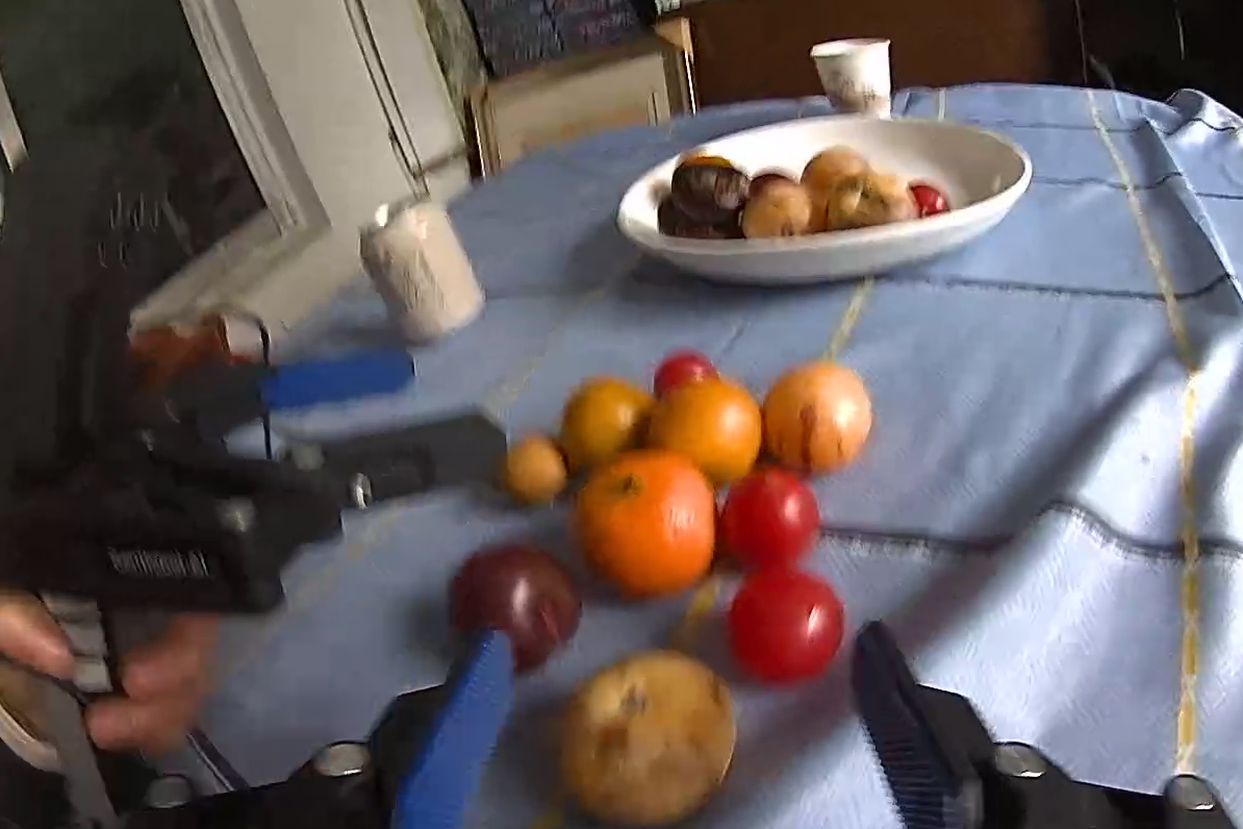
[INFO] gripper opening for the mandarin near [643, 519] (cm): 4
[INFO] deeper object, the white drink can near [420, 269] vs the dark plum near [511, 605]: white drink can
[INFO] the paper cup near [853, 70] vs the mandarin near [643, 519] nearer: mandarin
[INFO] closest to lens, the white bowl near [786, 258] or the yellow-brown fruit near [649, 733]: yellow-brown fruit
